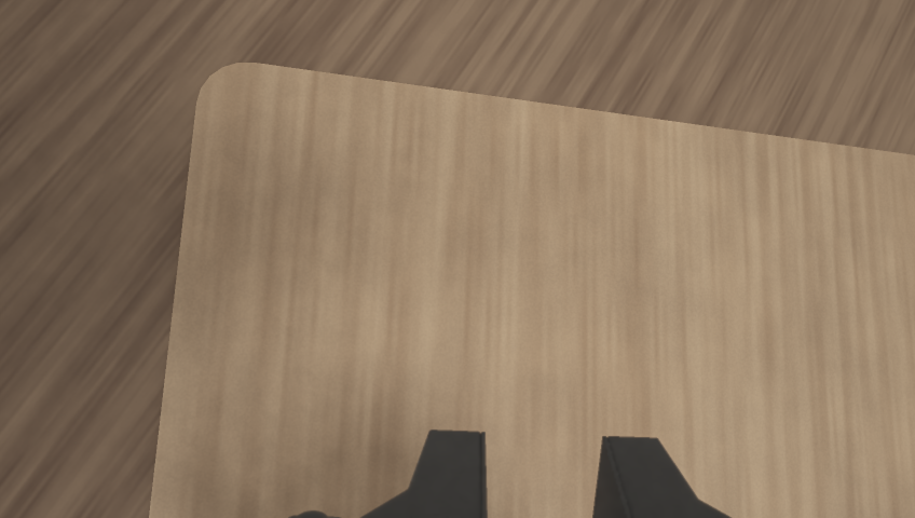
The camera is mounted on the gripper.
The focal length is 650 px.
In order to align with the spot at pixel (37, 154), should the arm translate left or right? Left
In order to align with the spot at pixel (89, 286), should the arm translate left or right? Left
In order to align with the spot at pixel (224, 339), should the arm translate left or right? Left
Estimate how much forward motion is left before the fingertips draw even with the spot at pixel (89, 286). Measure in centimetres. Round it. 8cm
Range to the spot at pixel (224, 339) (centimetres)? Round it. 18cm
